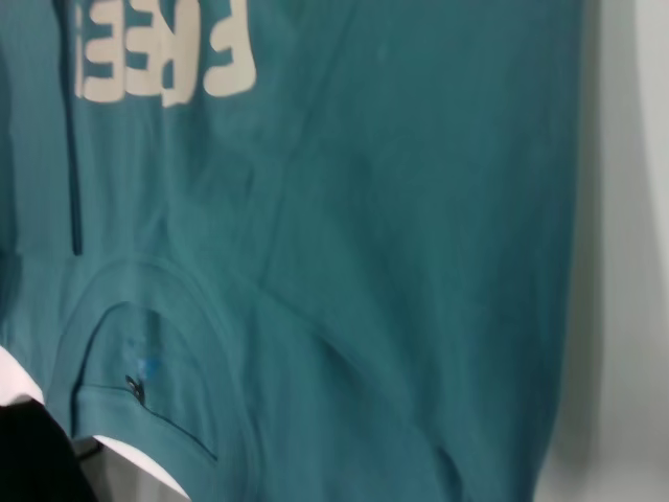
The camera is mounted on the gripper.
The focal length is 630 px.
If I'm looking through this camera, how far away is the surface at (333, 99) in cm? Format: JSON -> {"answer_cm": 23.7}
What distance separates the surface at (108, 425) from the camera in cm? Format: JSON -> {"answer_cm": 37.8}
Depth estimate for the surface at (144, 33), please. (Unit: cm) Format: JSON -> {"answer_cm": 31.9}
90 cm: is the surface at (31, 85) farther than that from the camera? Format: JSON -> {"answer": false}
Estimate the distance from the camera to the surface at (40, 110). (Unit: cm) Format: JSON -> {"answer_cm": 40.3}
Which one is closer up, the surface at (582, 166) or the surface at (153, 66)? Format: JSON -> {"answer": "surface at (582, 166)"}
